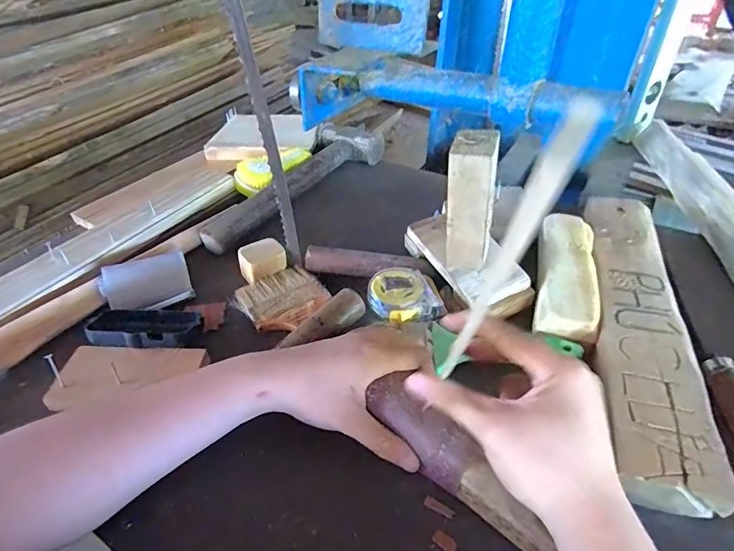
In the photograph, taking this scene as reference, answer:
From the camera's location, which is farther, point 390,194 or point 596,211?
point 390,194

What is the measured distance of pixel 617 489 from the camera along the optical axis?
0.25 m

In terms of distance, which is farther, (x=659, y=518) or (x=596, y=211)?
(x=596, y=211)

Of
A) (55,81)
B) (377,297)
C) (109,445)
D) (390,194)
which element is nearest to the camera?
(109,445)

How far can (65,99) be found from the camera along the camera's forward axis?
1421 millimetres

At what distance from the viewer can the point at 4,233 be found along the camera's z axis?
129.3 cm

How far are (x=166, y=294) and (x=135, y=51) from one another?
1.60m

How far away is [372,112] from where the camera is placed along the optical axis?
2483 mm

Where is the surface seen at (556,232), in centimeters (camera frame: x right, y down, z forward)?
(20.6, -4.6, 52.7)

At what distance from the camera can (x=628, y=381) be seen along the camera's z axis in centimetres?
38.5

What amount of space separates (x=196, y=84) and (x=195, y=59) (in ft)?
0.29

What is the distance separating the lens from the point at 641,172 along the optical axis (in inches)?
30.66

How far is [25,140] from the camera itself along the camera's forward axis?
135.2 cm

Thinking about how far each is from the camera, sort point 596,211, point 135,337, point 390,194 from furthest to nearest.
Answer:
point 390,194, point 596,211, point 135,337

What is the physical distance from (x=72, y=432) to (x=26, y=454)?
0.03 metres

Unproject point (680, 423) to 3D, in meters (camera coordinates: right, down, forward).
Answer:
(0.229, 0.110, 0.353)

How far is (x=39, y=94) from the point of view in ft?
4.61

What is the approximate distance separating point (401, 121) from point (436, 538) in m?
2.48

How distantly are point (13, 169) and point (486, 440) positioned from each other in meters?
1.57

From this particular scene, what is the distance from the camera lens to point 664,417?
358 millimetres

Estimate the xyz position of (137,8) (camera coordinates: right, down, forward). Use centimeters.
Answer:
(-82.0, -94.4, 163.0)

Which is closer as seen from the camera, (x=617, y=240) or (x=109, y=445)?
(x=109, y=445)

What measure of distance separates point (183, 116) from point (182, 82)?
0.372ft
